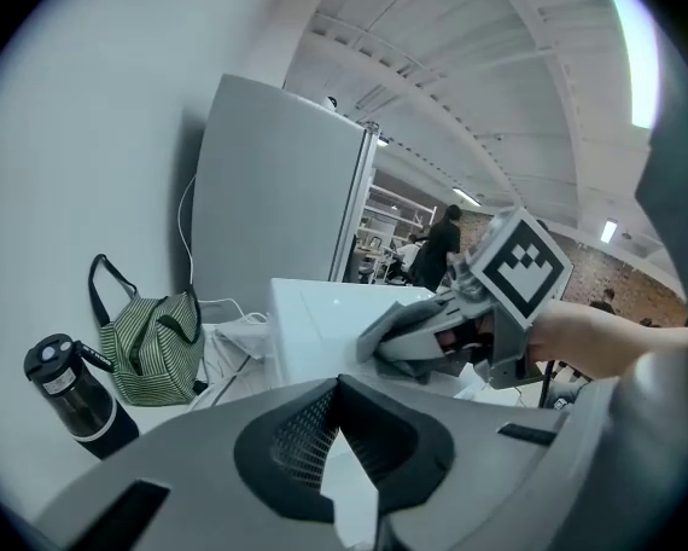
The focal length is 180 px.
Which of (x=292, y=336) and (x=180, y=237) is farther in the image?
(x=180, y=237)

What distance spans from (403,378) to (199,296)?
24.61 inches

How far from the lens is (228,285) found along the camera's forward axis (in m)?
0.54

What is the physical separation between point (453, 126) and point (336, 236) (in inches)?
112.61

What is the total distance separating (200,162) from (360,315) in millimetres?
605

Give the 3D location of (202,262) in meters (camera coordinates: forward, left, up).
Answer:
(0.481, 0.441, 0.041)

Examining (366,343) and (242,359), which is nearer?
(366,343)

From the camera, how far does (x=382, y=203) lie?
3570 millimetres

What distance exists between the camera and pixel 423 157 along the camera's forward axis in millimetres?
3043

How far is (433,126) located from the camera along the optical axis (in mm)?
2117

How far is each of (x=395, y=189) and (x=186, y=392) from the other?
429.0 centimetres

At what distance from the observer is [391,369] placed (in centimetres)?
18.4

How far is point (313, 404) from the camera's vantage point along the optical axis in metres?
0.07

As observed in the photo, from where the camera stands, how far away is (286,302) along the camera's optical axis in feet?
0.84

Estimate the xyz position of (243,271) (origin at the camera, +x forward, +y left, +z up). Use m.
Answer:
(0.553, 0.331, 0.014)

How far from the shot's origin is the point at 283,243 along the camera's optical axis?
59.3cm

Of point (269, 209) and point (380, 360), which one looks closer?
point (380, 360)

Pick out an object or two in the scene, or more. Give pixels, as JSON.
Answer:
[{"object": "cloth", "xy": [391, 326]}]
